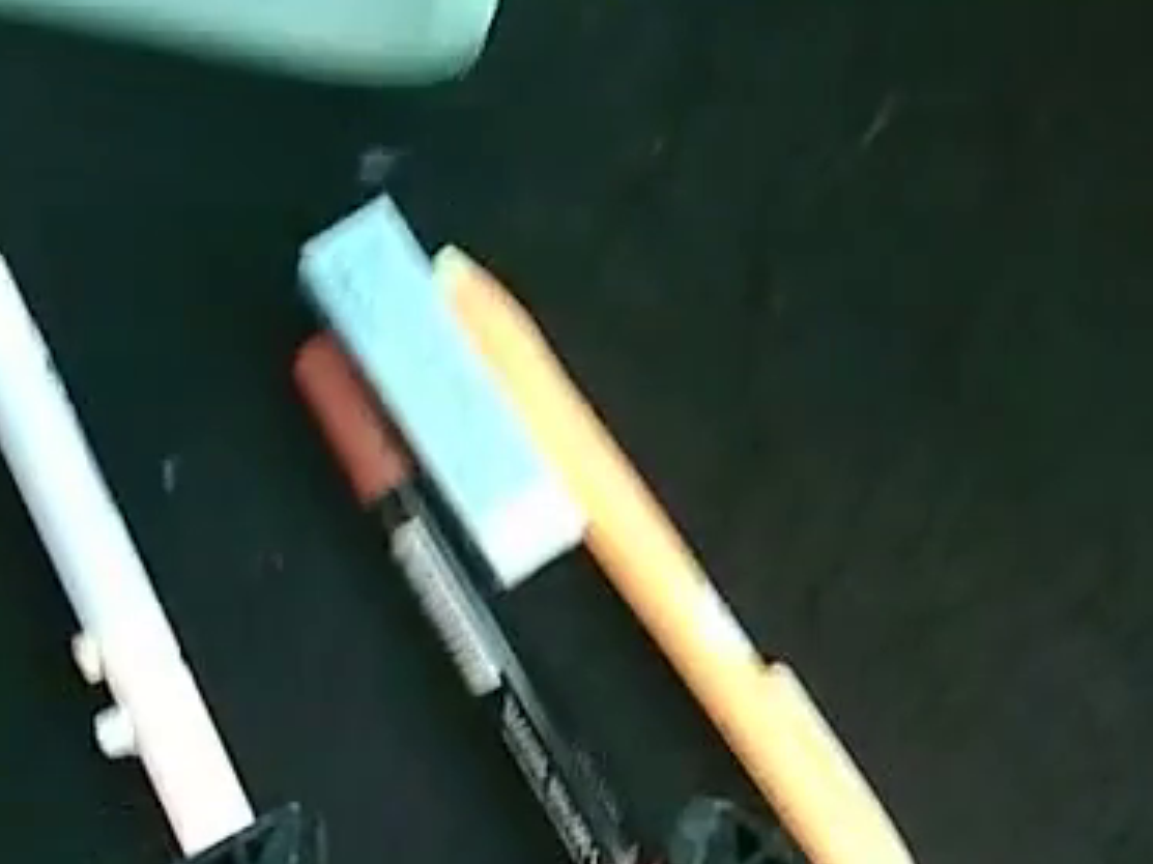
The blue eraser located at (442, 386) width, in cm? That'd be about 1.8cm.
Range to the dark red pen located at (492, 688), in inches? 9.8in or so.
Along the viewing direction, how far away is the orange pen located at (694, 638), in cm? Its depth is about 24.8cm.
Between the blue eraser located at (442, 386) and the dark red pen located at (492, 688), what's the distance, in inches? ~2.1in
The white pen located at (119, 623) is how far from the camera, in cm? Depth: 23.7cm.
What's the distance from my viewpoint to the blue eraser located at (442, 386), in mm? The camera is 237mm from the blue eraser located at (442, 386).
